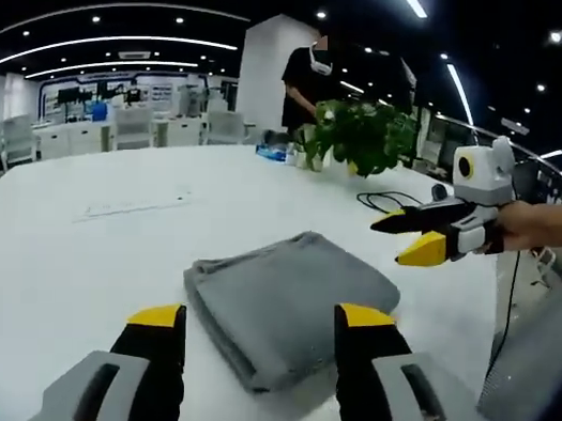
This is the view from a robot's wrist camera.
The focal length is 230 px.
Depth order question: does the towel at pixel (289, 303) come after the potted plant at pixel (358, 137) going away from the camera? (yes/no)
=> no
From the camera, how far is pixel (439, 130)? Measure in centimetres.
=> about 455.6 centimetres
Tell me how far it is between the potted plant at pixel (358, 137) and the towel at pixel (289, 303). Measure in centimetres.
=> about 57.2 centimetres
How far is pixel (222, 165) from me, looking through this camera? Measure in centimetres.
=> about 73.5 centimetres
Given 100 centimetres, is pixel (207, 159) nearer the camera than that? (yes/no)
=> yes
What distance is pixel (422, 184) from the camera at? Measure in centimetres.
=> about 110.4 centimetres
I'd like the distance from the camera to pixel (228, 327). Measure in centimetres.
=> about 16.8 centimetres
